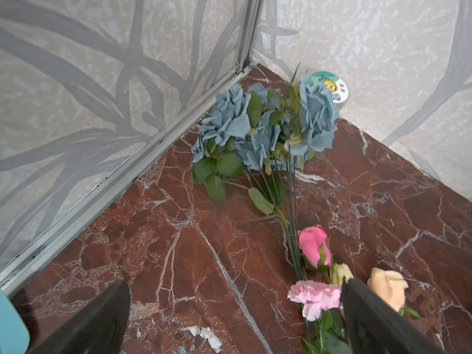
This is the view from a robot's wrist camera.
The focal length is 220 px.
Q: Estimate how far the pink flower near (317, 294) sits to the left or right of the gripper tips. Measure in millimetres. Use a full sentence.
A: Compared with the fingertips, the pink flower near (317, 294) sits off to the side by 93 millimetres right.
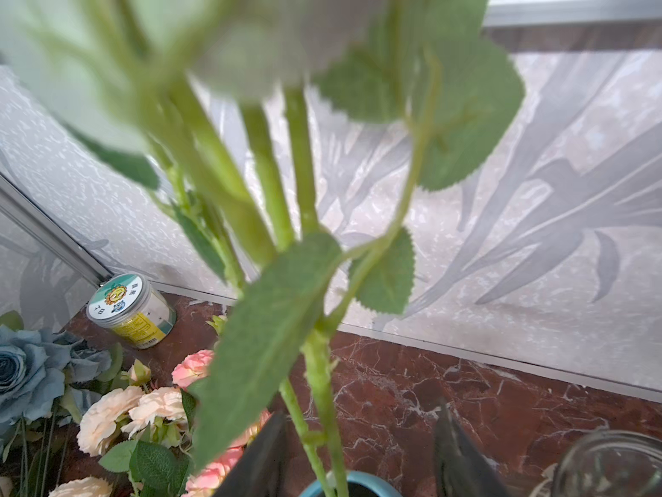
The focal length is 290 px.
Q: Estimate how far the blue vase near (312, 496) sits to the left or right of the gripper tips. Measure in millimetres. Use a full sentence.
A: Compared with the fingertips, the blue vase near (312, 496) sits off to the side by 26 millimetres left.
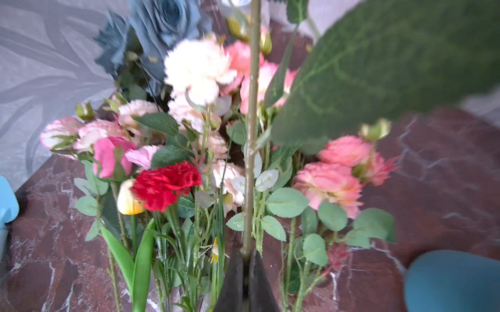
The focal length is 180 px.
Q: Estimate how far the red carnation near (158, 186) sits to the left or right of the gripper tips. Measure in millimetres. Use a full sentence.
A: Compared with the fingertips, the red carnation near (158, 186) sits off to the side by 84 millimetres left.
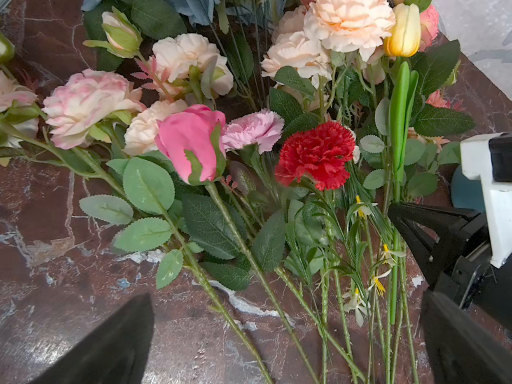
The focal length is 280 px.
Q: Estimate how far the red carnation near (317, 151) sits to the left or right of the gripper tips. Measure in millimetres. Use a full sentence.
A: Compared with the fingertips, the red carnation near (317, 151) sits off to the side by 25 millimetres right.
